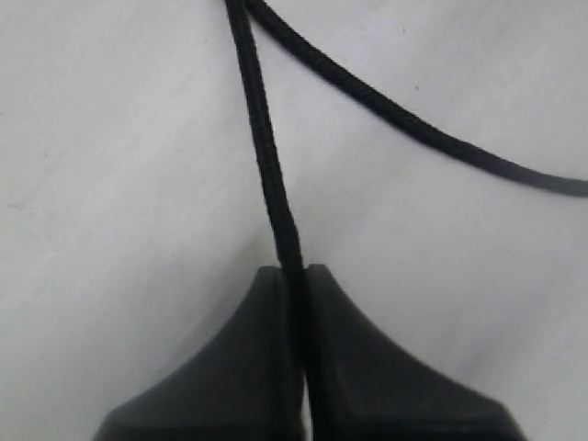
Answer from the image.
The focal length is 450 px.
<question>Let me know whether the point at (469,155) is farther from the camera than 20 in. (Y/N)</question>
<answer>N.</answer>
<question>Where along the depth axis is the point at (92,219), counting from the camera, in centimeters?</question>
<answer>15.6</answer>
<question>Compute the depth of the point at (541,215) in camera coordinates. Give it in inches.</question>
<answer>6.6</answer>
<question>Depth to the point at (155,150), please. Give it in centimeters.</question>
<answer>15.8</answer>
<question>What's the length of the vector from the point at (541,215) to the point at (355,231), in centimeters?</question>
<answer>6.9</answer>
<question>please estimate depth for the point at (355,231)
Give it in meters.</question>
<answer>0.162</answer>
